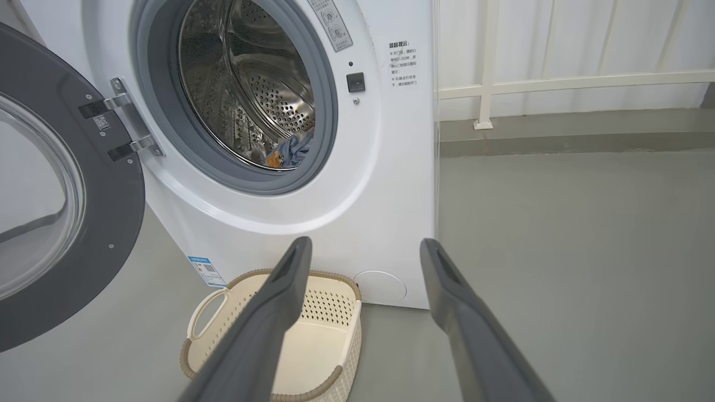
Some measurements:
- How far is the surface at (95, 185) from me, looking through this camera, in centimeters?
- About 39.4 centimetres.
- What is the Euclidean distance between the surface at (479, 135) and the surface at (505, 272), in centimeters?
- About 60.5 centimetres.
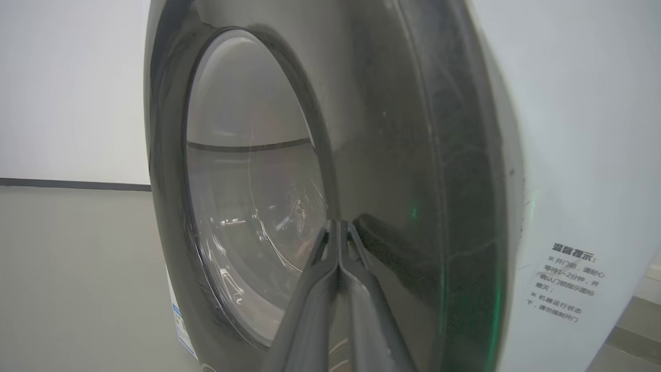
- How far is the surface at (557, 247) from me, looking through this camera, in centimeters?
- About 12.6 centimetres.
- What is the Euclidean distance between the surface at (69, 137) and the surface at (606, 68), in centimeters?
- About 152.9 centimetres.
